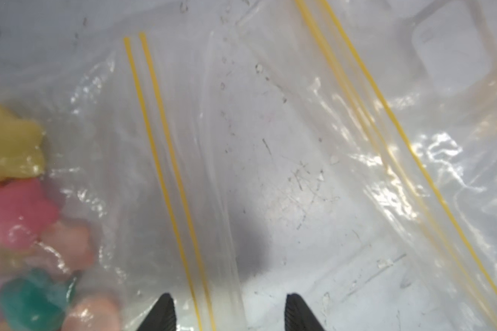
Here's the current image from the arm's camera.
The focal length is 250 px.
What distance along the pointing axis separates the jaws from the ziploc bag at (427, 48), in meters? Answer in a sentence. Ignoring sideways offset, the ziploc bag at (427, 48) is ahead of the fingertips along the gripper's pointing direction by 0.038 meters.
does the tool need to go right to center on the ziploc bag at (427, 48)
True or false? true
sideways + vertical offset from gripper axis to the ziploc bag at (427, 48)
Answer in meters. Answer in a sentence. Aligning the claw with the ziploc bag at (427, 48) in the tool frame takes 0.070 meters to the right and 0.082 meters up.
